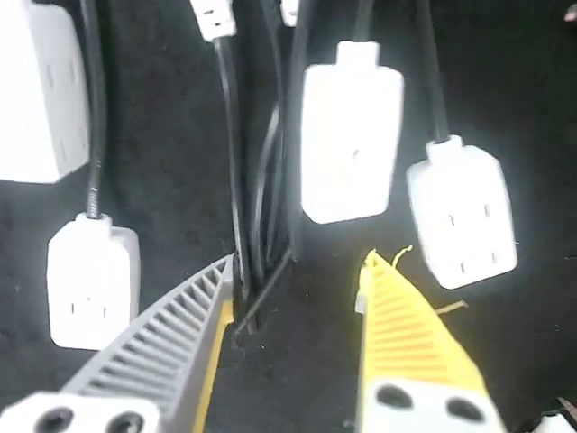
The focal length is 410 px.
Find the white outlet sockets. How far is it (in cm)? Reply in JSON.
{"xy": [352, 135], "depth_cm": 12.7}
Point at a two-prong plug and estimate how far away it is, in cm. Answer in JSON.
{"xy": [214, 16], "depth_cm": 12.5}
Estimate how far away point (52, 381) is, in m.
0.203
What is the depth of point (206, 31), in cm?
12.7
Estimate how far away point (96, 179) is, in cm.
15.0
